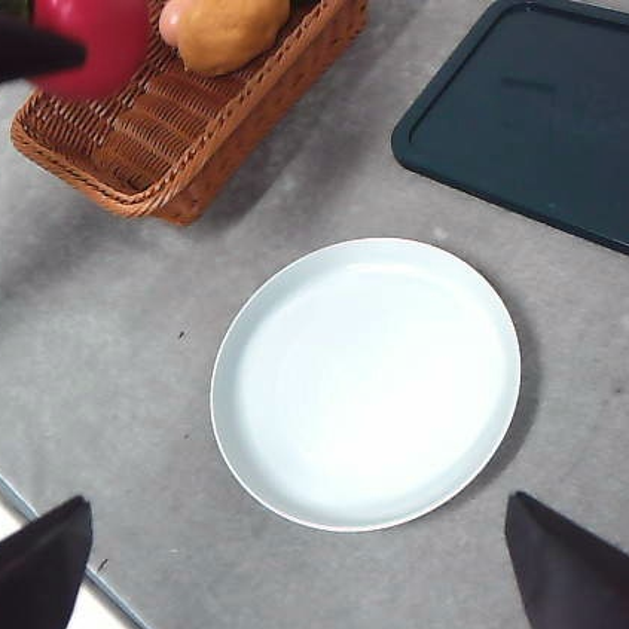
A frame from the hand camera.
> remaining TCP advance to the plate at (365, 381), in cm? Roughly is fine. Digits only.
27
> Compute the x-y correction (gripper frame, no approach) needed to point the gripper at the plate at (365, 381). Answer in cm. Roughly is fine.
right: 4, then down: 9
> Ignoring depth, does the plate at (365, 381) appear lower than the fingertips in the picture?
no
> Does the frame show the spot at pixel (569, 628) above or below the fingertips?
below
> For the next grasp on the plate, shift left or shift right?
right
